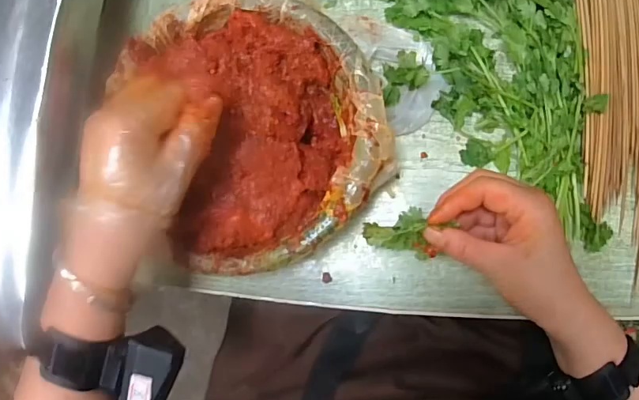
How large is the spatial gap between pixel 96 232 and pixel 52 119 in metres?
0.133

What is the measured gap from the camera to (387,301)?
378 mm

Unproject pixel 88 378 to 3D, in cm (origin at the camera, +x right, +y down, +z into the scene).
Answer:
(-13.9, 11.0, 25.6)

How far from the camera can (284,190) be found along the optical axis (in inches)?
13.37

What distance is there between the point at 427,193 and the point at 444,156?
0.033 m

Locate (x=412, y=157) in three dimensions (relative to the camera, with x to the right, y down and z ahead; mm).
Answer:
(75, -34, 382)

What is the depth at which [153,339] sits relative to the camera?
10.75 inches

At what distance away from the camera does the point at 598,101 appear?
0.343 m

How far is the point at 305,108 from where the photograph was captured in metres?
0.368

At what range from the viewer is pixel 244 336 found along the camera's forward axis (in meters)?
0.461

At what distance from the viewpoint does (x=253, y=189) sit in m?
0.338

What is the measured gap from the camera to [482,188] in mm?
308

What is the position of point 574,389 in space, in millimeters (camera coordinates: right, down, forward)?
(194, 142, 308)

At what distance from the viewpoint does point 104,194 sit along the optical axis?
9.88 inches

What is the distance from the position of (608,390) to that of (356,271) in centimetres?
21.9

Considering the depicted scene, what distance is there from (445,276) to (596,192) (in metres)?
0.144
